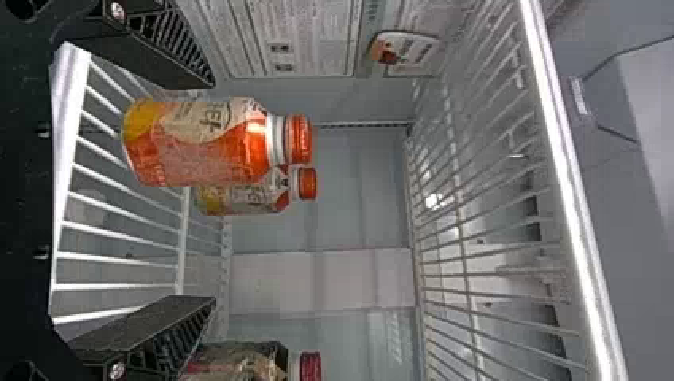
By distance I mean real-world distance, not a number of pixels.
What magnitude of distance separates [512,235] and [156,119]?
19.82 inches

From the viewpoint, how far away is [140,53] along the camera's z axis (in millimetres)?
141

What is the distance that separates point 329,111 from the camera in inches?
19.49

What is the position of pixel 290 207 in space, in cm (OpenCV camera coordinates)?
(-8.1, 2.8, 53.5)

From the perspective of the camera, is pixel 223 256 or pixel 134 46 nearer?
pixel 134 46

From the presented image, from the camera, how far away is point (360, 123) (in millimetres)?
530

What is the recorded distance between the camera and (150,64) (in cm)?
15.0

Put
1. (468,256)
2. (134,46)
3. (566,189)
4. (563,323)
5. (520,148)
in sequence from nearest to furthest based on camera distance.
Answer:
(134,46)
(566,189)
(520,148)
(468,256)
(563,323)

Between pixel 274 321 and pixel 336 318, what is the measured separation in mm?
89

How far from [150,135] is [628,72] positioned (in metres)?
0.478

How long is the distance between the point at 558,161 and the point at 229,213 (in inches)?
12.36

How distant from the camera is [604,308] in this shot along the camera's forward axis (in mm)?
174

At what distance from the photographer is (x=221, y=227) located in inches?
19.80

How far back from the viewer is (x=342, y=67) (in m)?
0.391

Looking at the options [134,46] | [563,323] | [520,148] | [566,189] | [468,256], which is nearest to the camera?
[134,46]

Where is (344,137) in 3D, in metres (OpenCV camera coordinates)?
(0.003, -0.084, 0.562)

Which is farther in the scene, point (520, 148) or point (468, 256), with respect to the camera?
point (468, 256)

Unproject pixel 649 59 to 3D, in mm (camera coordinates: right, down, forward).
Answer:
(334, -141, 373)

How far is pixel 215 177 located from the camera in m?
0.248

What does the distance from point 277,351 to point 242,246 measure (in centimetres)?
21.0

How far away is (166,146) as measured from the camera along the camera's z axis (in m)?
0.233

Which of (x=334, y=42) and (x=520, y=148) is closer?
(x=520, y=148)

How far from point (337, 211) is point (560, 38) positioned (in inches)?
13.92
